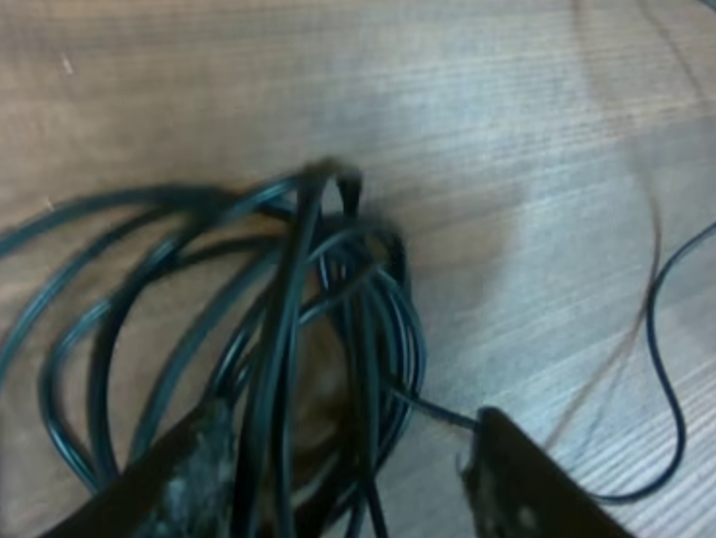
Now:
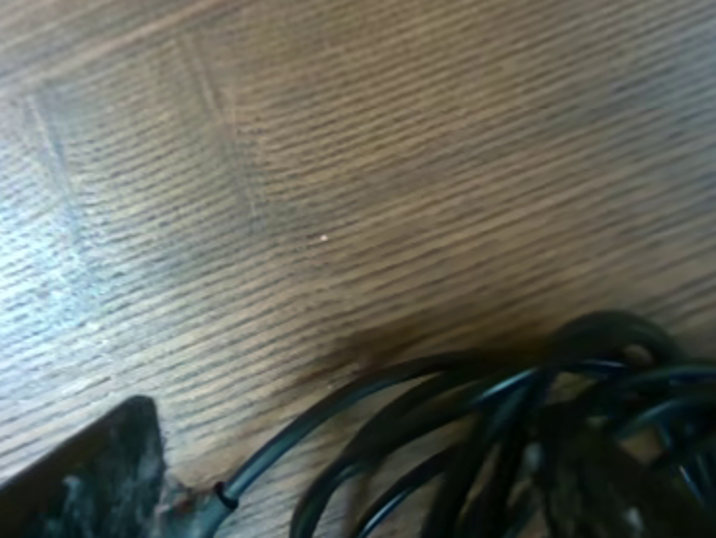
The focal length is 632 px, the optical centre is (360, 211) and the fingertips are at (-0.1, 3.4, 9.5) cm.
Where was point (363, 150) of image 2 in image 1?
out of view
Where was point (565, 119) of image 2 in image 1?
[283, 23]
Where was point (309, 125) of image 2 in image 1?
out of view
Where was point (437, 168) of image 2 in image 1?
[179, 31]
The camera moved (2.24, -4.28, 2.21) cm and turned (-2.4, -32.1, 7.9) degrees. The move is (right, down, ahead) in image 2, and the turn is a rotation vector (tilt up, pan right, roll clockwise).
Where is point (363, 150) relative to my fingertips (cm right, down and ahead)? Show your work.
In image 1: out of view, so can't triangulate
Depth ≈ 13.7 cm
Right of the camera = (x − centre x) × depth / focal length = (363 − 360) × 13.7 / 632 = 0.1 cm
Down from the camera = (y − centre y) × depth / focal length = (150 − 211) × 13.7 / 632 = -1.3 cm
Offset = (right, down, depth) − fingertips = (0.1, -1.3, 13.7) − (-0.1, 3.4, 9.5) = (0.2, -4.7, 4.2) cm
Between the fingers? no
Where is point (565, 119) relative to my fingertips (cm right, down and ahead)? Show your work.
In image 1: (283, 23)
Lens distortion: small
Corrected for the turn = (283, 23) rotated by (2.4, 32.1, -7.9) degrees = (625, -37)
Disparity in y = -37 − 119 = -156 px
Pixels from centre = -37 − 211 = -248 px
Depth = (focal length × move down − pixels from centre × move ahead) / disparity = (632 × (-4.28) − (-248) × 2.21) / (-156) = (-2704.96 − (-548.08)) / (-156) = -2156.88 / (-156) = 13.8 cm
Right of the camera = (x − centre x) × depth / focal length = (565 − 360) × 13.8 / 632 = 4.5 cm
Down from the camera = (y − centre y) × depth / focal length = (119 − 211) × 13.8 / 632 = -2.0 cm
Offset = (right, down, depth) − fingertips = (4.5, -2.0, 13.8) − (-0.1, 3.4, 9.5) = (4.6, -5.4, 4.3) cm
Between the fingers? no
